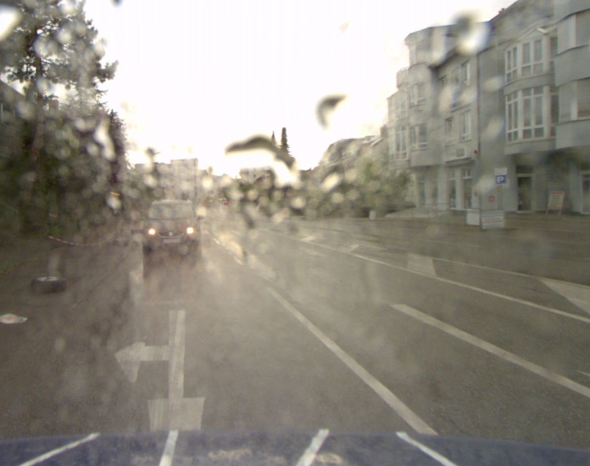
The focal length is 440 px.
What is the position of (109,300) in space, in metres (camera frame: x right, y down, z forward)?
(-3.27, 1.22, 7.40)

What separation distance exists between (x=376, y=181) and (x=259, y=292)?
116 feet

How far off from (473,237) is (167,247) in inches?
483

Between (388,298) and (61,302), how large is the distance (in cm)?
543

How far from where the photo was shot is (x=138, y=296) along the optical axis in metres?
7.85

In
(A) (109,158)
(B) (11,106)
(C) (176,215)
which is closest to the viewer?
(C) (176,215)

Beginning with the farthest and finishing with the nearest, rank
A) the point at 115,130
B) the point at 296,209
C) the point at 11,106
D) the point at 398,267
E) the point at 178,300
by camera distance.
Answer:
the point at 296,209
the point at 115,130
the point at 11,106
the point at 398,267
the point at 178,300

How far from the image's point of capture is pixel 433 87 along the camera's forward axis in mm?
31862

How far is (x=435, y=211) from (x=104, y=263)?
27.3 m

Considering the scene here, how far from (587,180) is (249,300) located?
886 inches

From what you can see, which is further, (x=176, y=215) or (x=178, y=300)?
(x=176, y=215)

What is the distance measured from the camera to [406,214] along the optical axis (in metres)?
34.6

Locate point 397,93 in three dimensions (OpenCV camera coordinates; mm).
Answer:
(6918, -10172, 34874)

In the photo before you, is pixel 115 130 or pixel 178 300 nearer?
pixel 178 300

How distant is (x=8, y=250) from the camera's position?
13.3m

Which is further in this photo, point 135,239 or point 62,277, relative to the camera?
point 135,239

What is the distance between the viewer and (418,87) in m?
32.6

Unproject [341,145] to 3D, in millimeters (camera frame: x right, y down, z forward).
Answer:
(6869, -14821, 78692)

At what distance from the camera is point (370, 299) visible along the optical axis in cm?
803

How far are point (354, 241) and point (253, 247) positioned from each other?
13.7 ft

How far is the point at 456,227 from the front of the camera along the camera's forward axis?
23.9 metres

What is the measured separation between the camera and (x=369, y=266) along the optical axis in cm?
1159

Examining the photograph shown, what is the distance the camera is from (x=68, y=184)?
20791mm
